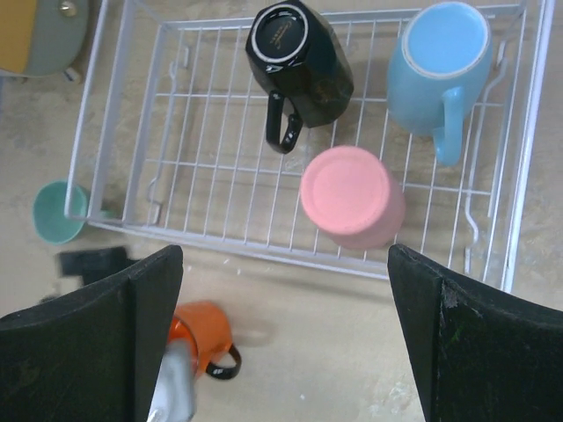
Suppose the gripper picks items starting from the bottom of the frame and working up. Which of the black mug located at [300, 65] or the pink tumbler does it pick first? -> the pink tumbler
Suppose the image is cut down the middle and the two halves trade places. Would the part of the rack located at [174, 156] then sit in the left-hand half? -> no
Would the claim 'the black mug located at [300, 65] sits to the left of the light blue mug located at [442, 56] from the camera's view' be accurate? -> yes
Would you be wrong to say the rack located at [174, 156] is in neither the centre nor the right of the picture? -> no
Would the test x < width / 2 evaluate to true for the light blue mug located at [442, 56]? -> no
